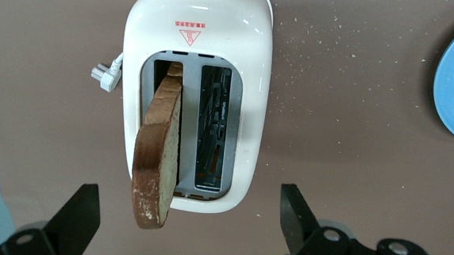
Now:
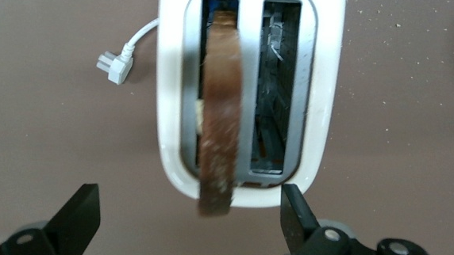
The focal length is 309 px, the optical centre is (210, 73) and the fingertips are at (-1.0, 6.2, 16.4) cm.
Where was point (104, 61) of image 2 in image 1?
[96, 73]
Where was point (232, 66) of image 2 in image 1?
[156, 139]
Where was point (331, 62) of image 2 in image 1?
[255, 114]
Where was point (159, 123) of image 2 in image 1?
[125, 145]
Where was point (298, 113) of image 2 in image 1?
[229, 150]
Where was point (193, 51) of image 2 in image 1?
[148, 98]
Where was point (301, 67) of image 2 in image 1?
[232, 116]
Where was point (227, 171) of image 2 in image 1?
[151, 207]
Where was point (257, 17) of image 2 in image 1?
[197, 78]
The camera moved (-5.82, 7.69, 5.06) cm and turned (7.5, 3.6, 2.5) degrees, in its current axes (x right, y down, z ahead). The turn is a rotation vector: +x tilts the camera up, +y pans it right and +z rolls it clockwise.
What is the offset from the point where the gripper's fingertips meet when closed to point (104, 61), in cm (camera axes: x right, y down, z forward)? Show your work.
Same point in image 1: (96, 73)
Lens distortion: small
With the camera's turn undone = (96, 73) rotated by (-7.5, -3.6, -2.5) degrees = (73, 120)
Shift in y = 120 - 61 = 59 px
Pixels from centre = 120 - 73 = 47 px
Depth = (focal length * move down - pixels from centre * move ahead) / shift = (309 * 7.69 - 47 * 5.06) / 59 = (2376.21 - 237.82) / 59 = 2138.39 / 59 = 36.2 cm
Right of the camera: about -12.6 cm
Down from the camera: about -1.5 cm
Offset = (right, down, depth) - fingertips = (-12.6, -1.5, 36.2) - (-1.0, 6.2, 16.4) = (-11.6, -7.7, 19.8) cm
Between the fingers? no
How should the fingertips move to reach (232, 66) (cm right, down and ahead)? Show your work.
Same point in image 1: (156, 139)
Lens distortion: small
With the camera's turn undone = (156, 139) rotated by (-7.5, -3.6, -2.5) degrees = (137, 187)
Shift in y = 187 - 66 = 121 px
Pixels from centre = 187 - 73 = 114 px
Depth = (focal length * move down - pixels from centre * move ahead) / shift = (309 * 7.69 - 114 * 5.06) / 121 = (2376.21 - 576.84) / 121 = 1799.37 / 121 = 14.9 cm
Right of the camera = (x - centre x) * depth / focal length = (232 - 210) * 14.9 / 309 = 1.1 cm
Down from the camera = (y - centre y) * depth / focal length = (66 - 73) * 14.9 / 309 = -0.3 cm
Offset = (right, down, depth) - fingertips = (1.1, -0.3, 14.9) - (-1.0, 6.2, 16.4) = (2.1, -6.5, -1.5) cm
Between the fingers? no
